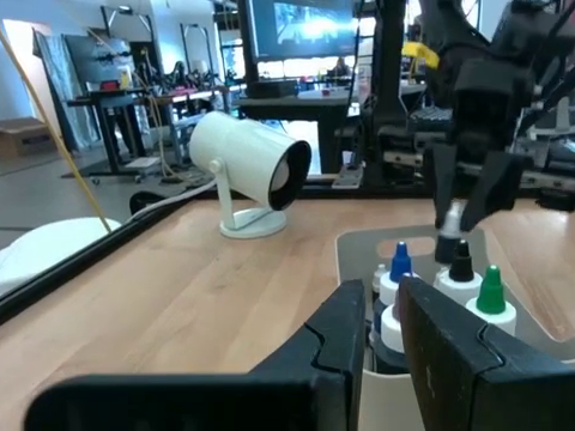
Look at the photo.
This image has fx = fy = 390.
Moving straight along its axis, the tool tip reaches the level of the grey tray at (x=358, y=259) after ten inches.
